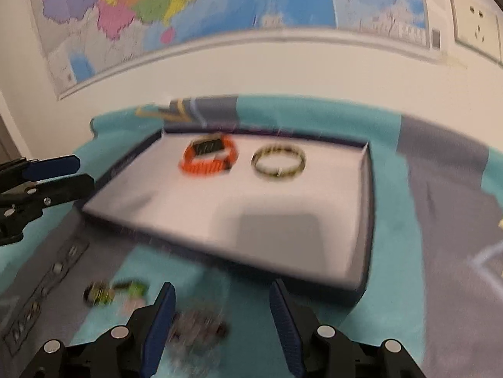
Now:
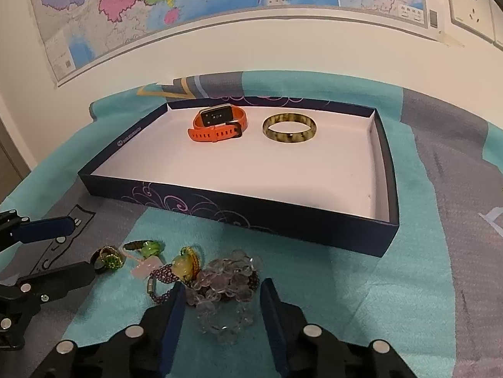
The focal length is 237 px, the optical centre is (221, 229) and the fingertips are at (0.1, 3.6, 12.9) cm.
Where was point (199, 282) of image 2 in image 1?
[175, 325]
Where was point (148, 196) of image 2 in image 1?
[136, 235]
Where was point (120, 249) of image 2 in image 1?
[110, 285]
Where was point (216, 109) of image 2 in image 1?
[206, 141]
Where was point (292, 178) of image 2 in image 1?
[275, 221]
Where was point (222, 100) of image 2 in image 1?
[215, 127]
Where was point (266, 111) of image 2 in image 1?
[257, 141]
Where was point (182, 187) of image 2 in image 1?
[166, 230]
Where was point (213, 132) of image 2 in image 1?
[202, 166]
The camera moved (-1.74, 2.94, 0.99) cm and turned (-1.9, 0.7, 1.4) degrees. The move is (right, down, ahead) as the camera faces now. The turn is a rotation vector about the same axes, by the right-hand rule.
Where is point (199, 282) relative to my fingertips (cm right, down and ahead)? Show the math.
Same point in image 1: (175, 325)
Lens distortion: too large to triangulate
Estimated depth ≈ 13.3 cm
Right of the camera = (x - centre x) * depth / focal length = (199 - 221) * 13.3 / 237 = -1.2 cm
Down from the camera = (y - centre y) * depth / focal length = (282 - 229) * 13.3 / 237 = 3.0 cm
Offset = (right, down, depth) - fingertips = (-1.2, 3.0, 13.3) - (0.1, 3.6, 12.9) = (-1.3, -0.6, 0.4) cm
Between the fingers? maybe
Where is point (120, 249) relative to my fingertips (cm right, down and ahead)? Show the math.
Same point in image 1: (110, 285)
Lens distortion: too large to triangulate
Estimated depth ≈ 18.0 cm
Right of the camera ≈ -8.2 cm
Down from the camera ≈ 1.7 cm
Offset = (right, down, depth) - fingertips = (-8.2, 1.7, 18.0) - (0.1, 3.6, 12.9) = (-8.3, -1.9, 5.1) cm
Between the fingers? no
